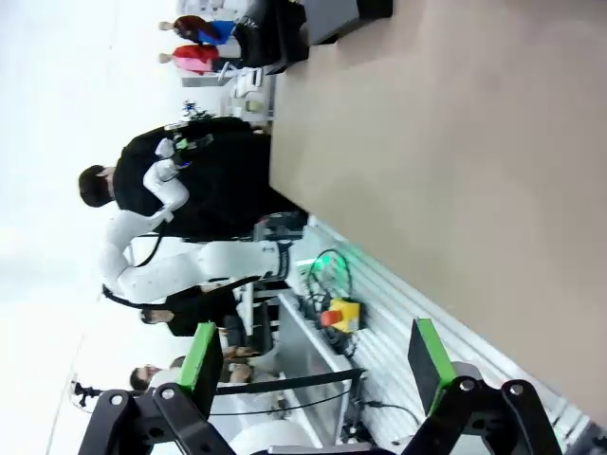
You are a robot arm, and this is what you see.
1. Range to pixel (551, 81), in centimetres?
24
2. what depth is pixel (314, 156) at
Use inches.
32
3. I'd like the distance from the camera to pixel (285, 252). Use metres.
1.06
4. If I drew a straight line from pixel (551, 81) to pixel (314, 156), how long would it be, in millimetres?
601
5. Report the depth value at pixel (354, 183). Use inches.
24
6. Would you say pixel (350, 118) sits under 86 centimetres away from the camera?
Yes
